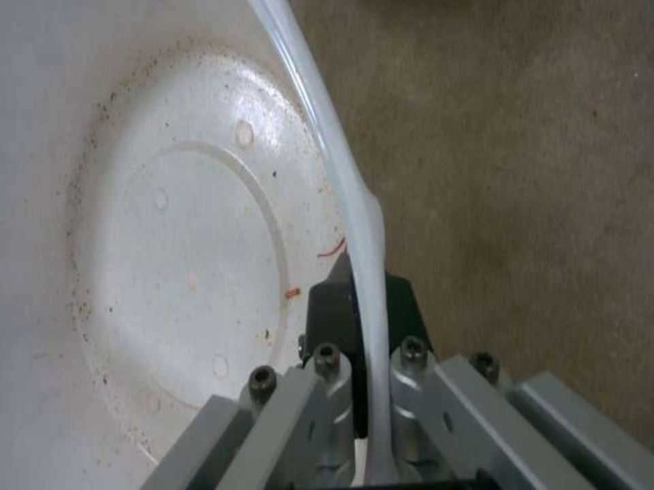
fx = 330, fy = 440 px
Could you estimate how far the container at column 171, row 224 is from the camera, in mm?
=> 197 mm.
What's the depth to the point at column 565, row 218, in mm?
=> 600 mm.
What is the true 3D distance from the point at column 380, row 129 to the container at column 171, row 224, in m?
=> 0.582 m.
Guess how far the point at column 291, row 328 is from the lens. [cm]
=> 18.2 cm.
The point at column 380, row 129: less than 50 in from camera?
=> Yep.
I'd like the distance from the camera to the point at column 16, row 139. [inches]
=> 7.0 in.
